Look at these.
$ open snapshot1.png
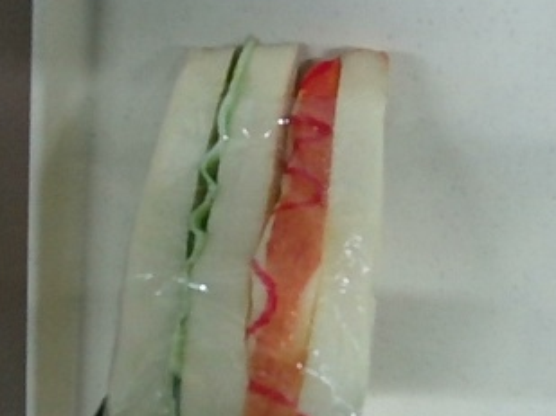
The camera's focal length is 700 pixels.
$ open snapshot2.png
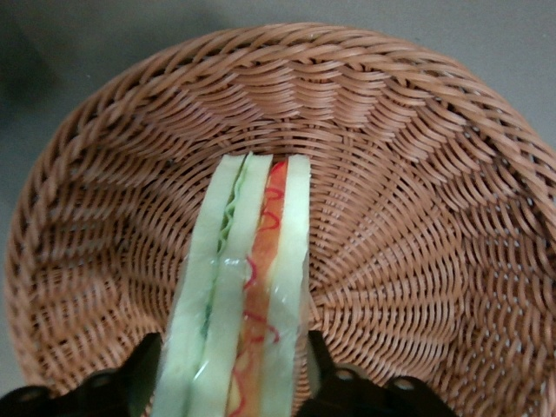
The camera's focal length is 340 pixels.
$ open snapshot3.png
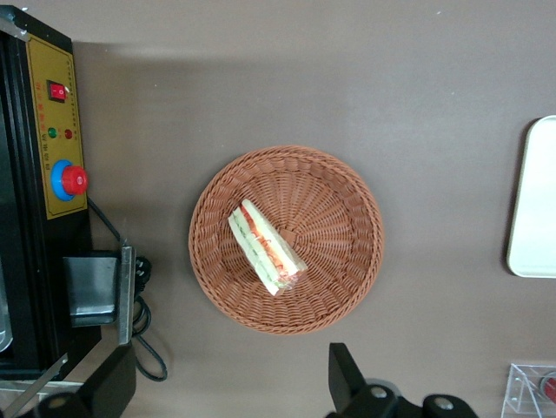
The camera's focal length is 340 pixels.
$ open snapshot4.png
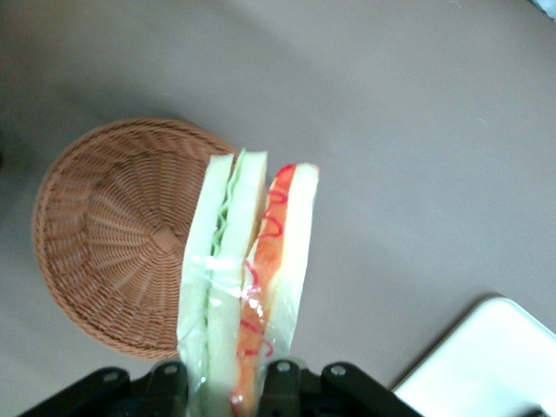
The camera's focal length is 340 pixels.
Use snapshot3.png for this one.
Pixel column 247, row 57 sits 513 millimeters from the camera.
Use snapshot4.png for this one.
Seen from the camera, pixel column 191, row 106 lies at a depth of 409 millimeters.
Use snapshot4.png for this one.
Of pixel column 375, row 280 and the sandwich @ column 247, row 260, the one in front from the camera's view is the sandwich @ column 247, row 260.
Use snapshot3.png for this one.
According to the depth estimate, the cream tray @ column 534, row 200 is 549 millimeters from the camera.
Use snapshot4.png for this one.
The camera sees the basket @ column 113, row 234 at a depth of 432 millimeters.
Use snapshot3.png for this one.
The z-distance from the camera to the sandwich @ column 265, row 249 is 466 millimeters.
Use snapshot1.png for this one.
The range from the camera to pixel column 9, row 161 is 191 millimeters.
